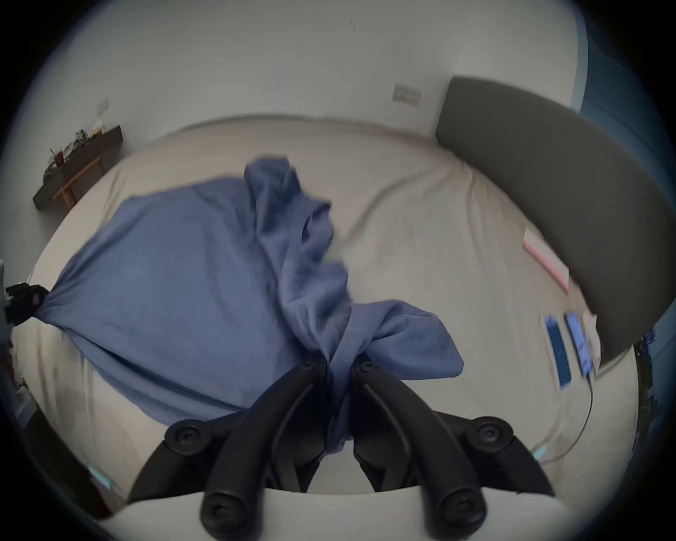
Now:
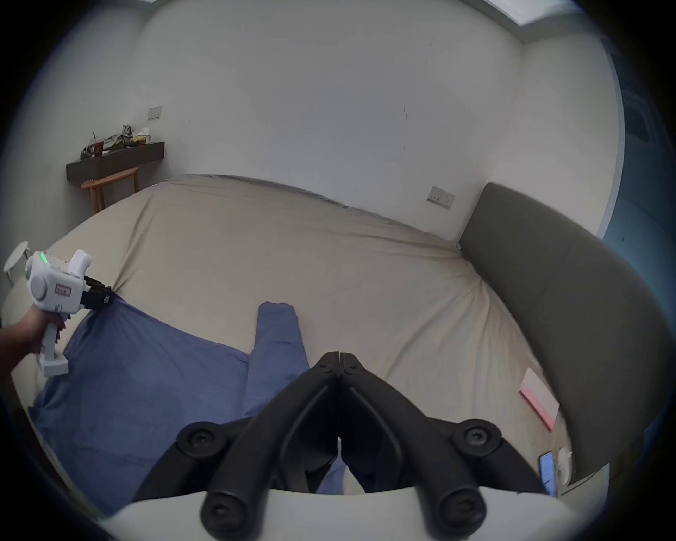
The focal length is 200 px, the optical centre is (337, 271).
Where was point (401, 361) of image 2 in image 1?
[387, 201]
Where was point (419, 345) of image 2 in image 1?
[402, 192]
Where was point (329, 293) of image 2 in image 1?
[305, 166]
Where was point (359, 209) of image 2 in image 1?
[326, 118]
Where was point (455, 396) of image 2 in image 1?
[453, 232]
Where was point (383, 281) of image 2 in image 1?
[358, 155]
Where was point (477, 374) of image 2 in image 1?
[471, 219]
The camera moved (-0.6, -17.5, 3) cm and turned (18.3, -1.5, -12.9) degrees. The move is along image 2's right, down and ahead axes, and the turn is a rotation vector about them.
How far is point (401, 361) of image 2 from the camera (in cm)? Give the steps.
Same point in image 1: (387, 201)
Lens distortion: too large to triangulate
Depth ≈ 37.7 cm
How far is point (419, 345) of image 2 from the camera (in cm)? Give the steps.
Same point in image 1: (402, 192)
Lens distortion: too large to triangulate
Depth ≈ 42.4 cm
